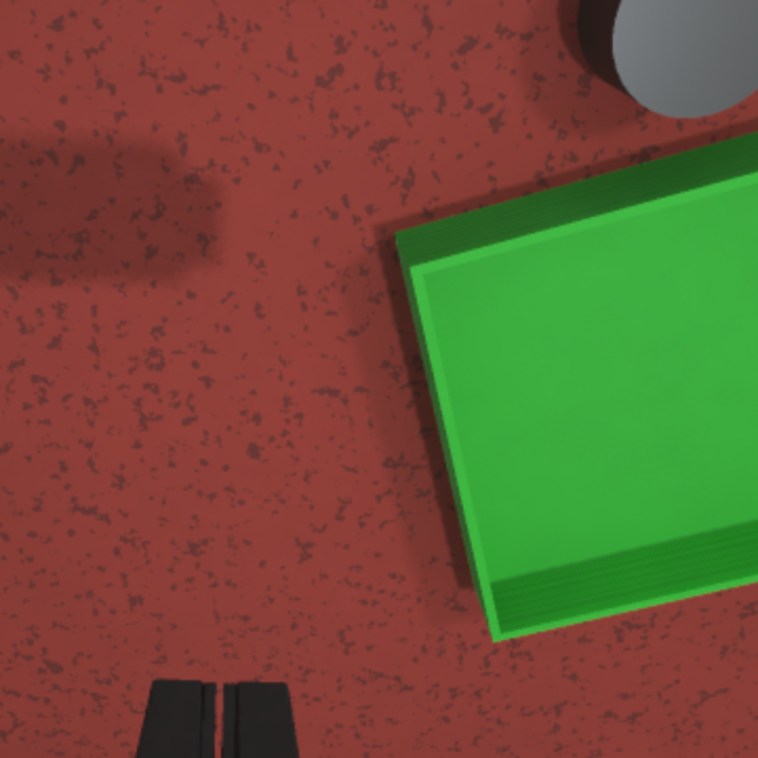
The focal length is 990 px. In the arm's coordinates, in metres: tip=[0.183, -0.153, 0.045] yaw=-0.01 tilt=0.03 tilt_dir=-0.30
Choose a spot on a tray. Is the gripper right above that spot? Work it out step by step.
Tray: at (679, 369)
Spot straight below the gripper: (215, 282)
Offset right in the picture ≈ 0.123 m
Offset up in the picture ≈ -0.022 m
Picture right, in the arm's axes = (cos(yaw), sin(yaw)) = (cos(-0.01), sin(-0.01)) = (1.000, -0.010)
Picture up, in the arm's axes = (-sin(yaw), cos(yaw)) = (0.010, 1.000)
Move = offset right · picture right + offset up · picture up = 0.123 · (1.000, -0.010) + (-0.022) · (0.010, 1.000) = (0.123, -0.023) m
New position = tip + move = (0.183, -0.153) + (0.123, -0.023) = (0.306, -0.176) m
Distance to move = √(0.123² + (-0.023)²) = 0.125 m
Lined up (within 0.02 m)? 0.125 ≥ 0.02, so no
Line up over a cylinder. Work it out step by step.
Cylinder: at (685, 49)
Spot straight below the gripper: (215, 282)
Offset right in the picture ≈ 0.095 m
Offset up in the picture ≈ 0.064 m
Picture right, in the arm's axes = (cos(yaw), sin(yaw)) = (cos(-0.01), sin(-0.01)) = (1.000, -0.010)
Picture up, in the arm's axes = (-sin(yaw), cos(yaw)) = (0.010, 1.000)
Move = offset right · picture right + offset up · picture up = 0.095 · (1.000, -0.010) + 0.064 · (0.010, 1.000) = (0.096, 0.063) m
New position = tip + move = (0.183, -0.153) + (0.096, 0.063) = (0.279, -0.090) m
Distance to move = √(0.096² + 0.063²) = 0.115 m
Lined up to begin with (within 0.02 m)? 0.115 ≥ 0.02, so no
